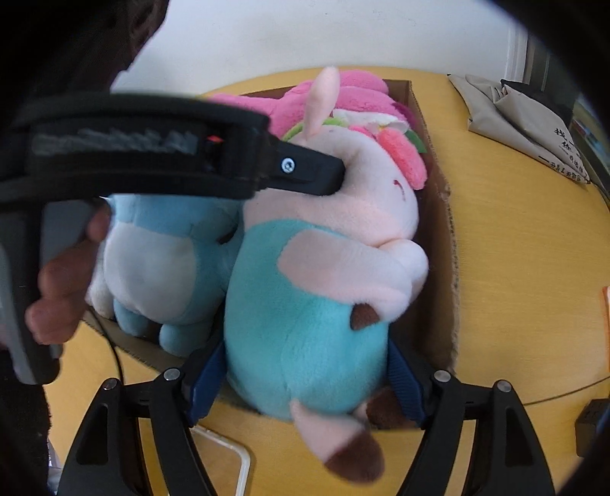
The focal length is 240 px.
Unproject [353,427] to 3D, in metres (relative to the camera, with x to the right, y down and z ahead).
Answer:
(0.019, 0.067, 0.078)

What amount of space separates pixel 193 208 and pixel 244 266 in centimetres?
7.7

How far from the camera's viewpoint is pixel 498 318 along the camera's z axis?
0.15m

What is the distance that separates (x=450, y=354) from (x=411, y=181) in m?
0.09

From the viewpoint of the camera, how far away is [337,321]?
8.5cm

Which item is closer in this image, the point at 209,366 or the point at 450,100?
the point at 209,366

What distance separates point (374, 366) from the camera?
0.296ft

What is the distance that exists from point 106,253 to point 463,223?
336mm

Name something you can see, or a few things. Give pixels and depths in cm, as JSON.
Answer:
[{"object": "cardboard box", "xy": [442, 243], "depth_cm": 12.0}, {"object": "pig plush toy", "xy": [324, 259], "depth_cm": 8.8}]

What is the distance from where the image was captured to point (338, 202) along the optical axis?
0.10 metres

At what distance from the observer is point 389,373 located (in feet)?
0.31

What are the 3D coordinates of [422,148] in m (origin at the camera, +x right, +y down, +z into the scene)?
(0.090, -0.088, 0.149)

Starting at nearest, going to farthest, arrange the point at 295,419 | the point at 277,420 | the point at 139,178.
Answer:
the point at 139,178 < the point at 295,419 < the point at 277,420

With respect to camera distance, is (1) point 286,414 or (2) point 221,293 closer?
(1) point 286,414

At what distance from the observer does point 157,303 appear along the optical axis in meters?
0.15

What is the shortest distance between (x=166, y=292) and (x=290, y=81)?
2.523 ft

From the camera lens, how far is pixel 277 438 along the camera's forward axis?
0.15m

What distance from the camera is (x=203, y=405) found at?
0.231 feet
